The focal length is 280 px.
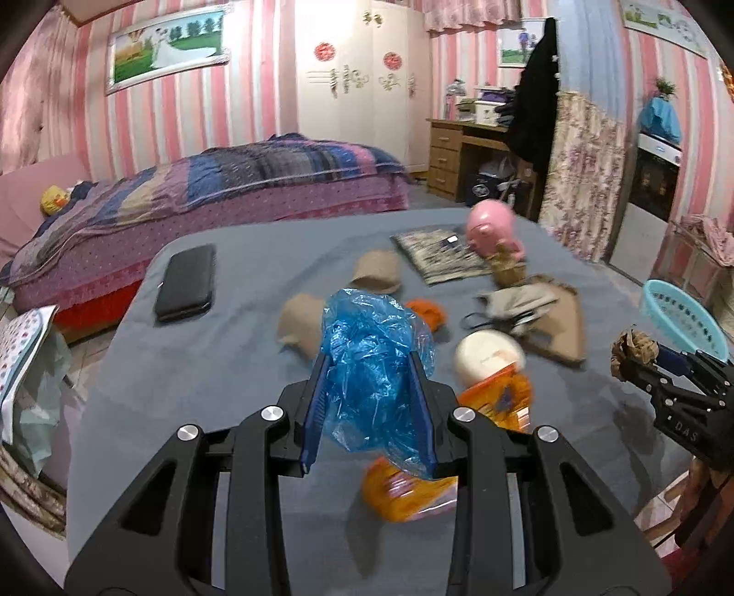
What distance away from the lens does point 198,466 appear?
0.162 feet

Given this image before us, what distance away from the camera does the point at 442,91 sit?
2492mm

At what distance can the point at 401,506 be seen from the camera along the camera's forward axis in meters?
0.128

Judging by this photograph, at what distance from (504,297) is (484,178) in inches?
87.19

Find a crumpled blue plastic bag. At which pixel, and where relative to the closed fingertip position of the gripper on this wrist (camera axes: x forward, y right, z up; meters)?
(374,362), offset (-0.015, 0.003, 0.005)

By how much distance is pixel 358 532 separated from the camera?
0.121m

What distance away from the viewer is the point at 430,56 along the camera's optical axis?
233.7cm

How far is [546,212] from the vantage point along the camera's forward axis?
106.6cm

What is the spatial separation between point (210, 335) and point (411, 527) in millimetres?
246

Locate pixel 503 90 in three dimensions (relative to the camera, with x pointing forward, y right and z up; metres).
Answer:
(1.725, 1.143, 1.685)

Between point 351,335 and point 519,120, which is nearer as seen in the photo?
point 351,335

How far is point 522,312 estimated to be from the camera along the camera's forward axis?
244 millimetres

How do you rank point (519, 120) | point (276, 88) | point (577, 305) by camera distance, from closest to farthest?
point (577, 305)
point (519, 120)
point (276, 88)

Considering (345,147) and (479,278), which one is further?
(345,147)

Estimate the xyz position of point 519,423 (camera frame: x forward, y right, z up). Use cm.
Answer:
(16.4, 10.8, -9.4)

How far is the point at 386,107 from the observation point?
246.1 cm

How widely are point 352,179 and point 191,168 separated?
0.852 m

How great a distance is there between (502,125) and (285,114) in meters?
2.086
